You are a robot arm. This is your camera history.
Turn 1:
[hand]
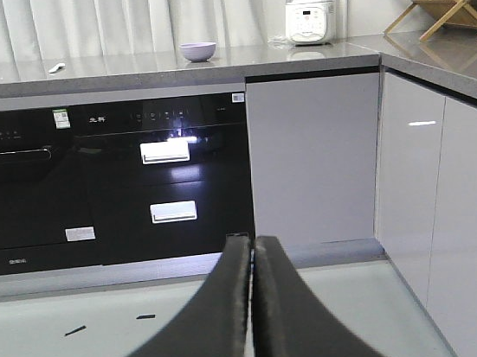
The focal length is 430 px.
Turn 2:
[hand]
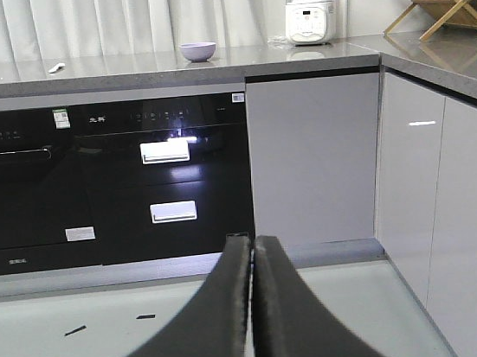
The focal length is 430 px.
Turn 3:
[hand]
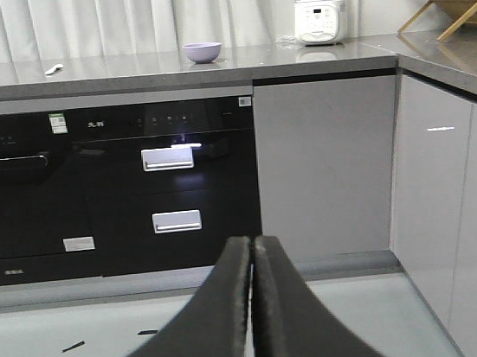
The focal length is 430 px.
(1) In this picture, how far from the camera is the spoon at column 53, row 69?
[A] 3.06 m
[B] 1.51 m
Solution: [B] 1.51 m
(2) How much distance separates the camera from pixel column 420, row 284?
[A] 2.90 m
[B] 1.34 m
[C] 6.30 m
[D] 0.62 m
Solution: [B] 1.34 m
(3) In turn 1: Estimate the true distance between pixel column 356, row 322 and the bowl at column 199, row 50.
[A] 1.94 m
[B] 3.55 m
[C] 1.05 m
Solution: [C] 1.05 m
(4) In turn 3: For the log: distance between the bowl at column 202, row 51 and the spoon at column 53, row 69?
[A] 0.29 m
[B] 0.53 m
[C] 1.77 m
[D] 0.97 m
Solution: [B] 0.53 m
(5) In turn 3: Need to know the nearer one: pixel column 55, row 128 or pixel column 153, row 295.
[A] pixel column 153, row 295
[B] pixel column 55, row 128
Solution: [B] pixel column 55, row 128
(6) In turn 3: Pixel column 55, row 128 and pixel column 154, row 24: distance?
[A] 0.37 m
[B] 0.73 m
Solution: [B] 0.73 m
